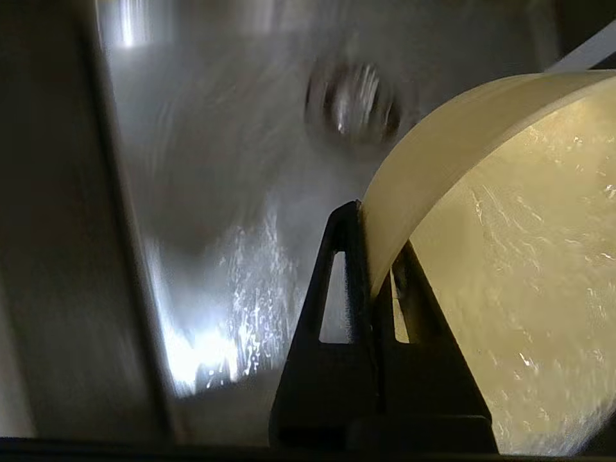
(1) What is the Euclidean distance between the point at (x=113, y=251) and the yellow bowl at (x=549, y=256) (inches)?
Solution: Approximately 12.2 inches
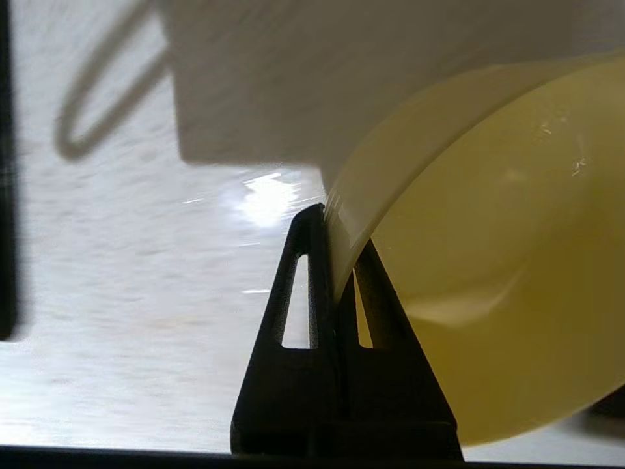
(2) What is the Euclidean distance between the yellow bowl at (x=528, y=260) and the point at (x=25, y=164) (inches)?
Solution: Approximately 8.3 inches
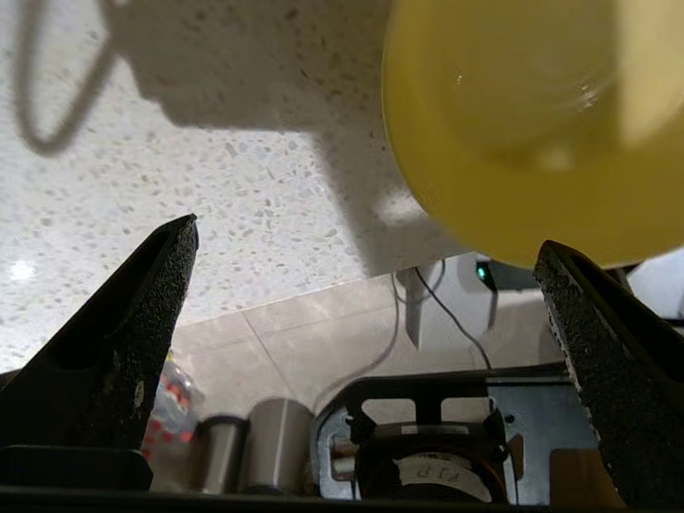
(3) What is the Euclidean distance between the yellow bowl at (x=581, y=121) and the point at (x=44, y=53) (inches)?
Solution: Approximately 7.7 inches
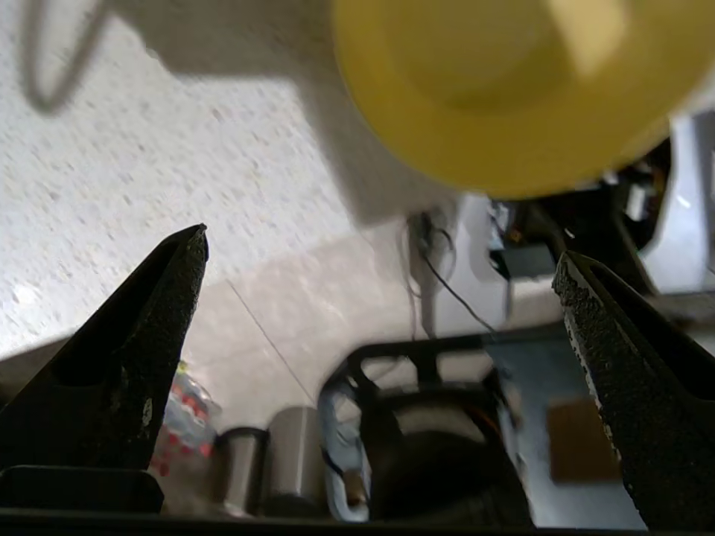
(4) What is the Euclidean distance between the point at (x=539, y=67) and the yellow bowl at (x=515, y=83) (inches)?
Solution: Approximately 0.4 inches
